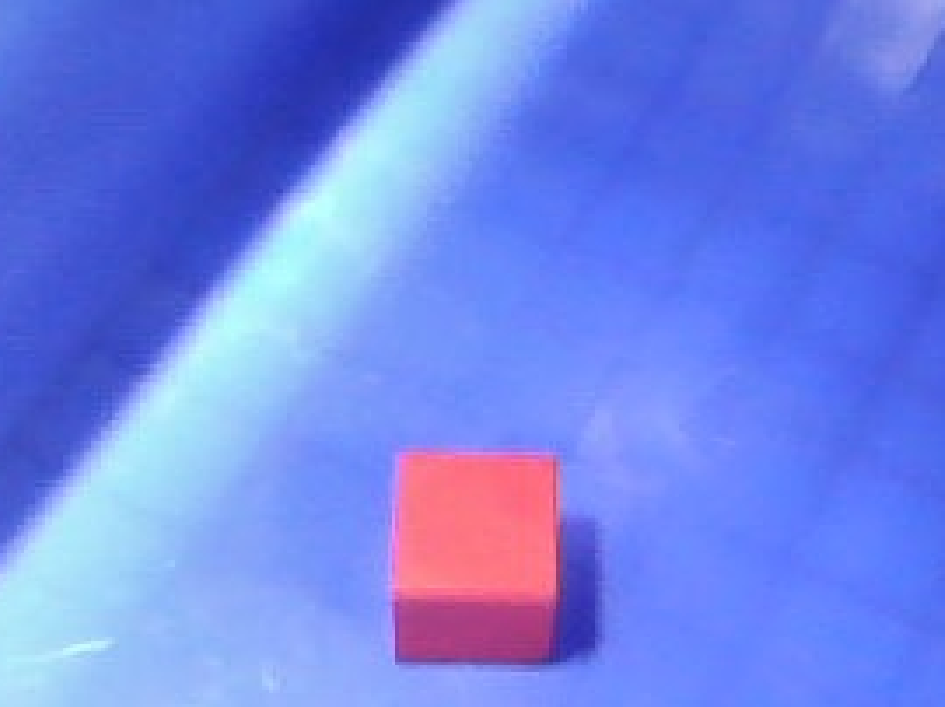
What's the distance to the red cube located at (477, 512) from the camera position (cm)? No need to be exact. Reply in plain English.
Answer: The estimated depth of the red cube located at (477, 512) from the camera is 37 cm.
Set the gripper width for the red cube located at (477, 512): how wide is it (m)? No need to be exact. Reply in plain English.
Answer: The real width of the red cube located at (477, 512) is roughly 0.04 m.
